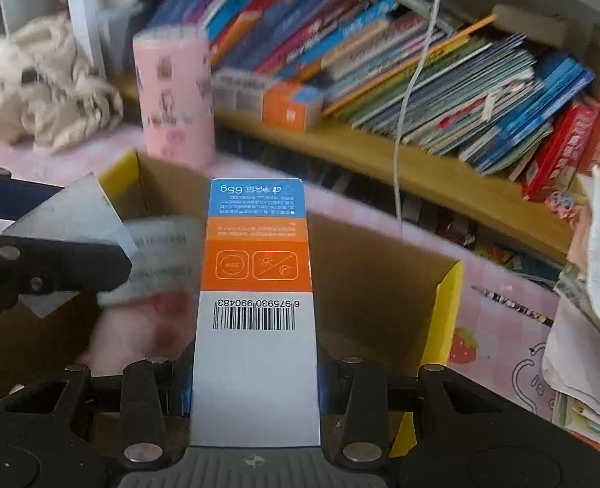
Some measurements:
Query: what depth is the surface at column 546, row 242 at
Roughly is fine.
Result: 36 cm
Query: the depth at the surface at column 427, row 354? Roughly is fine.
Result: 18 cm
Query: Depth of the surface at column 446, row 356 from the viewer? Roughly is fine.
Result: 16 cm
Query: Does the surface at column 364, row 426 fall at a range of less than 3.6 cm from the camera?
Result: no
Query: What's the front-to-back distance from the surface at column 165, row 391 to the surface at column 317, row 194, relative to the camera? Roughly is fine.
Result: 34 cm
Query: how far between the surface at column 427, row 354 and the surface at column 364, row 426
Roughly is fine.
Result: 13 cm
